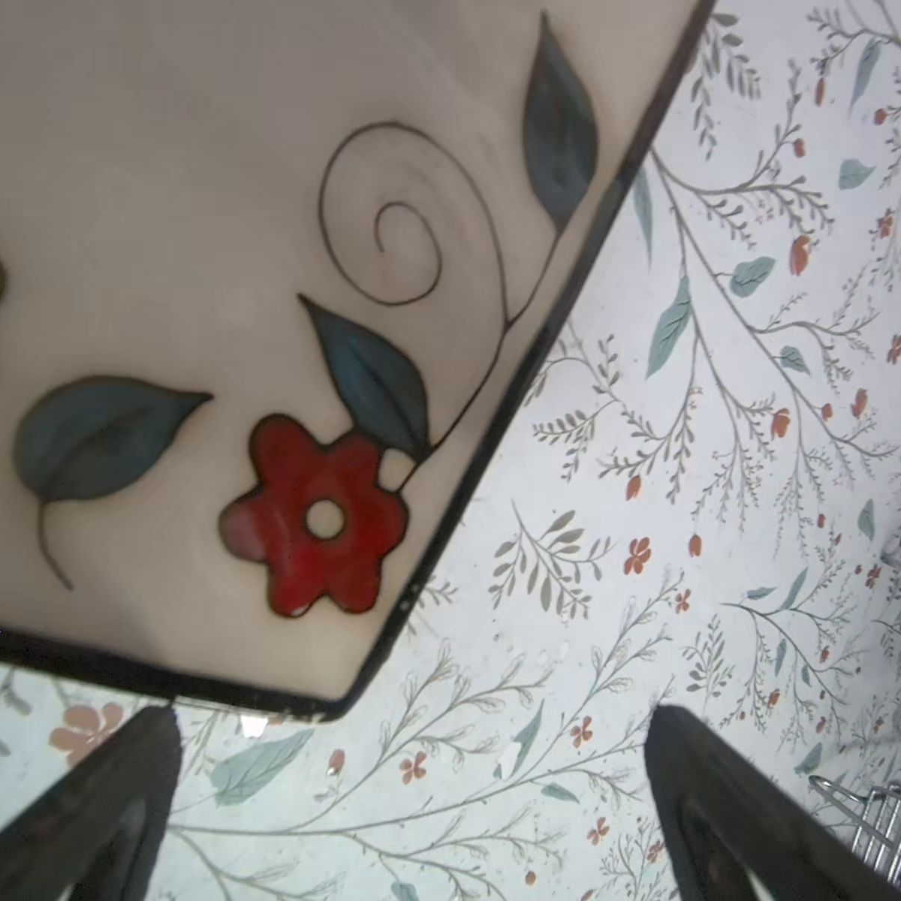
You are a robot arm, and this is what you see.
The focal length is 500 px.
Could you work out the full three-part move from my fingertips to the cream floral plate @ (x=126, y=312) (millimetres)? Answer: left 51 mm; up 67 mm; forward 31 mm
